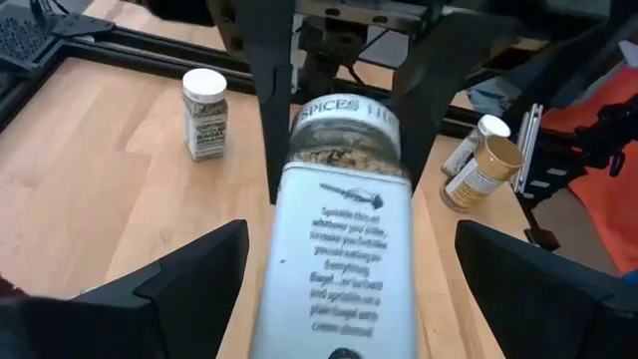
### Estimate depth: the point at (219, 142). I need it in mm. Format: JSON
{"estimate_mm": 397}

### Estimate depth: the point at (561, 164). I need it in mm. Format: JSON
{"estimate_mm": 646}

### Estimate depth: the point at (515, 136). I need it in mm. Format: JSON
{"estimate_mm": 571}

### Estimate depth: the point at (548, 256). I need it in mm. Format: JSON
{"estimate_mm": 75}

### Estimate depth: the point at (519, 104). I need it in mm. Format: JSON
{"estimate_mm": 552}

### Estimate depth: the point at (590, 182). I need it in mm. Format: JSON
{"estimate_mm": 1792}

